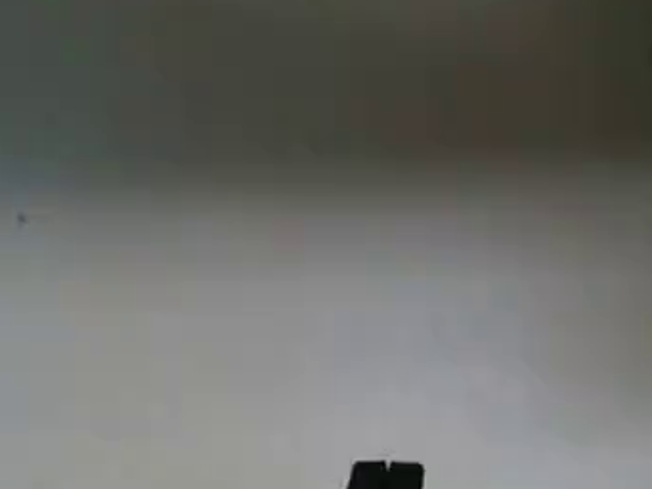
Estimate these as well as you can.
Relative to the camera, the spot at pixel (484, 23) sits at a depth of 0.382 metres.
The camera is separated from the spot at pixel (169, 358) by 0.403 metres.
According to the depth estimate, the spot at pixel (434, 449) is 0.415 metres from the camera.
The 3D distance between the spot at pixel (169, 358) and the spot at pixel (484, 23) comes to 0.241 metres.
